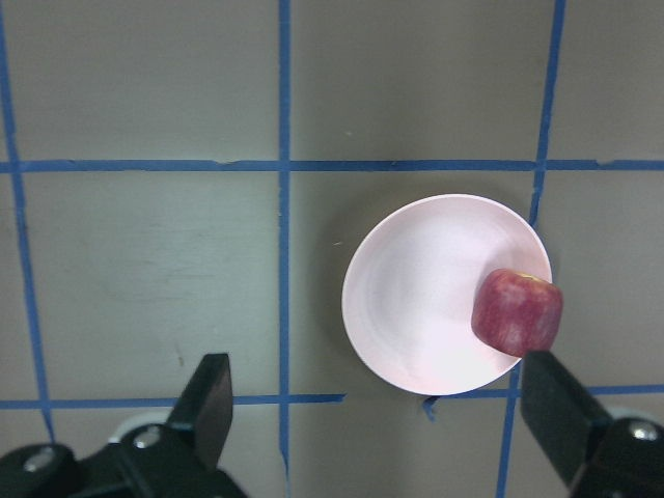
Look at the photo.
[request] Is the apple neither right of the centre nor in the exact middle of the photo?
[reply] no
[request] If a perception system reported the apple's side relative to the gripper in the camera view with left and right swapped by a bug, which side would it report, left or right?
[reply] left
